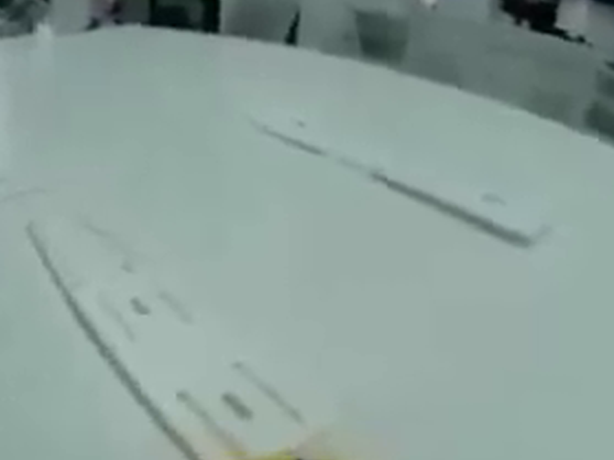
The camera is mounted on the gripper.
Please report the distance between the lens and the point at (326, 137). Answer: 38.6 cm or so.
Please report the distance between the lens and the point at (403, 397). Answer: 14.6 cm or so.
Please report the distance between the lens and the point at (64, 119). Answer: 38.4 cm or so.
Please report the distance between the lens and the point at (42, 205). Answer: 23.4 cm or so.
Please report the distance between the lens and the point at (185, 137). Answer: 35.6 cm or so.
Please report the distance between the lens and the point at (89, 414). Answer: 12.3 cm or so.
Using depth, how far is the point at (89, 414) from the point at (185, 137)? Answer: Around 26.9 cm.
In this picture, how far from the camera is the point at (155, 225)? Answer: It's 22.8 cm away.
